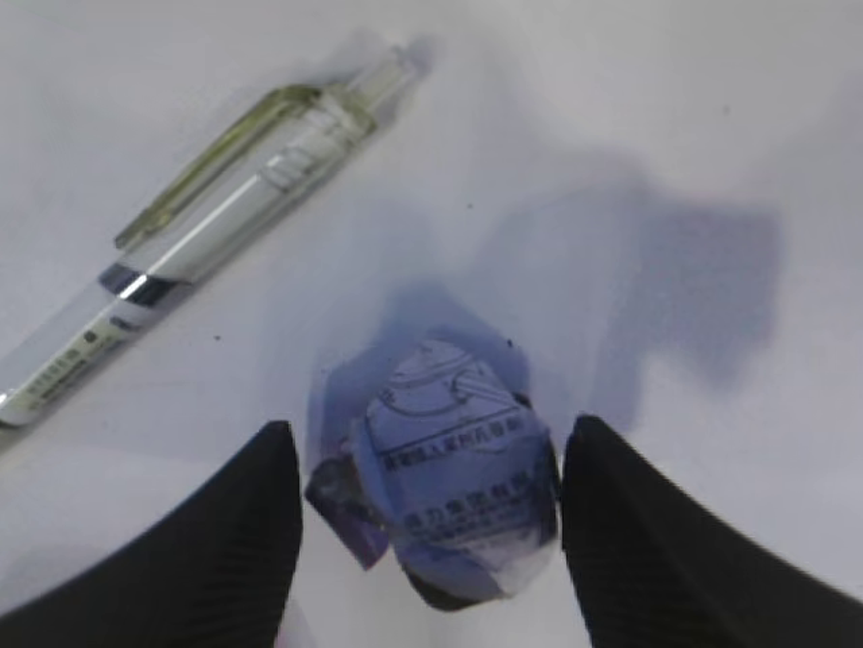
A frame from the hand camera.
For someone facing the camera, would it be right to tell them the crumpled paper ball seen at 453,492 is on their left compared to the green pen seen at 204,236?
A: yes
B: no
A
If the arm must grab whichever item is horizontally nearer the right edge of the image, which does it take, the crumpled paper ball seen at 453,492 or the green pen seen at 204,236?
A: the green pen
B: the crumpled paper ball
B
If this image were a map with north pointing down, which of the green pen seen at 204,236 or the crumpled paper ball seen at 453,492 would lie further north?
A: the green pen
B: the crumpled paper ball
B
